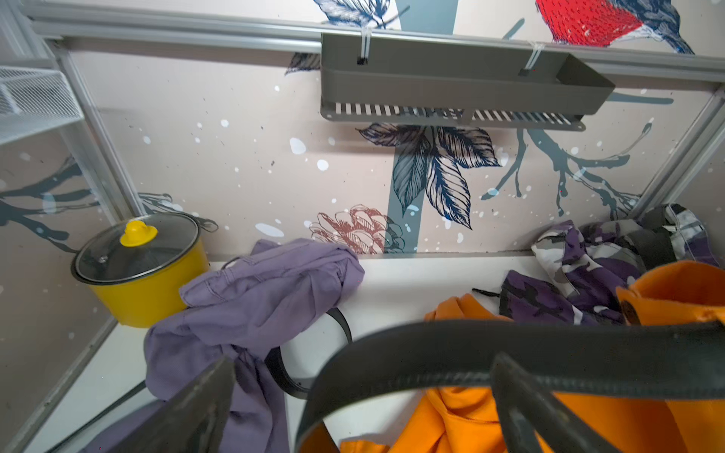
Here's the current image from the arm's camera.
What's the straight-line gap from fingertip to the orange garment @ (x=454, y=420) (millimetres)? 283 mm
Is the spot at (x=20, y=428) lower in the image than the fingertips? yes
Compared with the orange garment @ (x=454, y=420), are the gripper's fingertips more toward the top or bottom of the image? top
